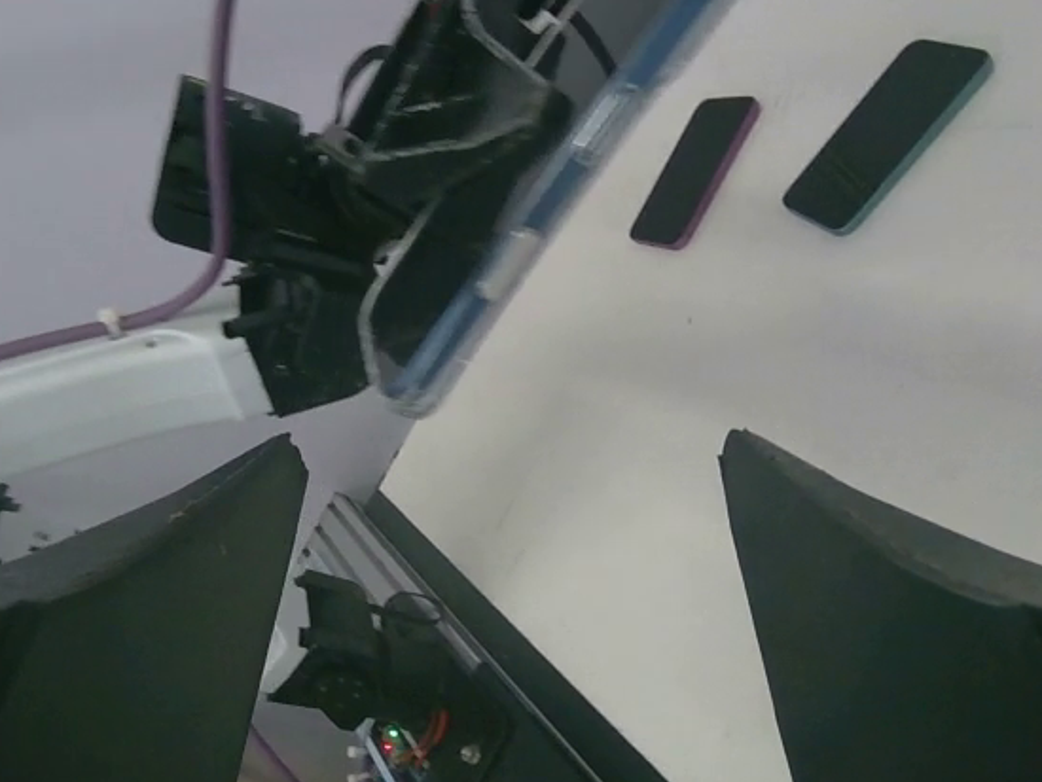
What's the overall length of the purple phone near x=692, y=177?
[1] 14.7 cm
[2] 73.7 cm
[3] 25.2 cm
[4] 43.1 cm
1
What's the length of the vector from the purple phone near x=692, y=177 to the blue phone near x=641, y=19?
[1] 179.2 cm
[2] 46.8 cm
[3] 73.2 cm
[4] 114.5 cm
2
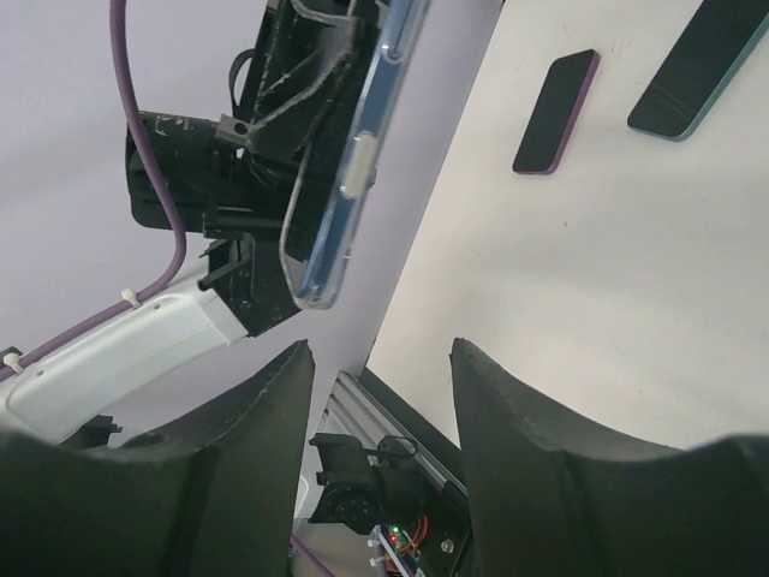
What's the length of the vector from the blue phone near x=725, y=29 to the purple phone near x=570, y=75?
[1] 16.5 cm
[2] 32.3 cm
1
